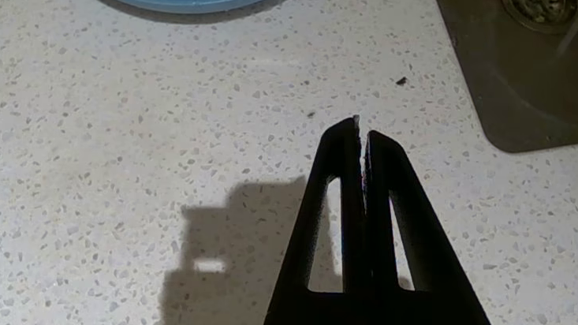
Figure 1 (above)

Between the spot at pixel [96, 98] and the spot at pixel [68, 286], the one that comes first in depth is the spot at pixel [68, 286].
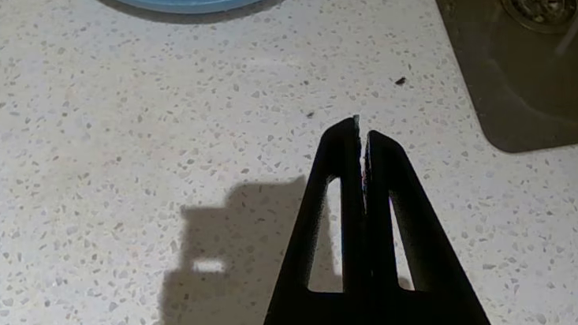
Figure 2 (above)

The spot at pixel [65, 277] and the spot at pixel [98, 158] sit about 6.4 cm from each other.
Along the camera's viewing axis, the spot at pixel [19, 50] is 30.8 cm out.
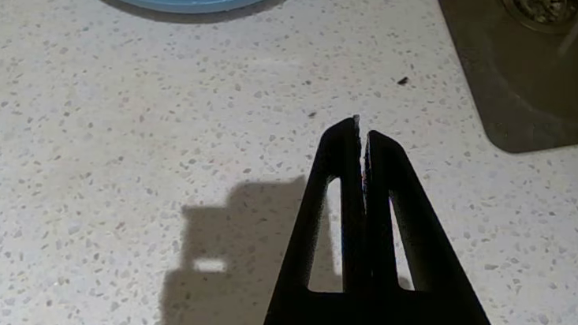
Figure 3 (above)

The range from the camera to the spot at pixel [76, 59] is 30.6 cm.
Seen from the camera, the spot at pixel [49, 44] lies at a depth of 31.0 cm.
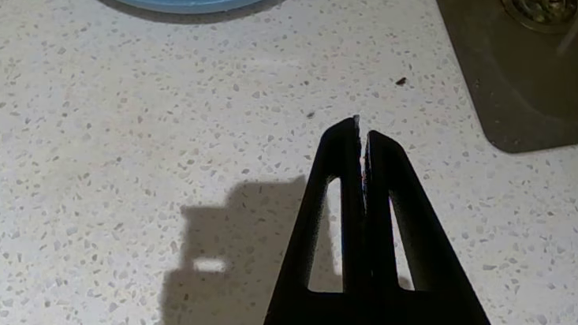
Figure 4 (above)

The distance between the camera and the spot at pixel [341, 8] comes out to 32.7 cm.
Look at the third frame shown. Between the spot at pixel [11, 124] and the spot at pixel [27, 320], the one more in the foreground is the spot at pixel [27, 320].
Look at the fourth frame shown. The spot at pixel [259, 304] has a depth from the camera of 25.2 cm.
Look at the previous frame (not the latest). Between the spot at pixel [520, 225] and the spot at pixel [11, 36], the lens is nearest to the spot at pixel [520, 225].
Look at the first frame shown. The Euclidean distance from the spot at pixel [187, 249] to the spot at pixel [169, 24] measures 14.1 cm.
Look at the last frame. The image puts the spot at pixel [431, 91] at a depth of 30.3 cm.
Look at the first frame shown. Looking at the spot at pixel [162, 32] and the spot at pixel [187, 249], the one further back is the spot at pixel [162, 32].
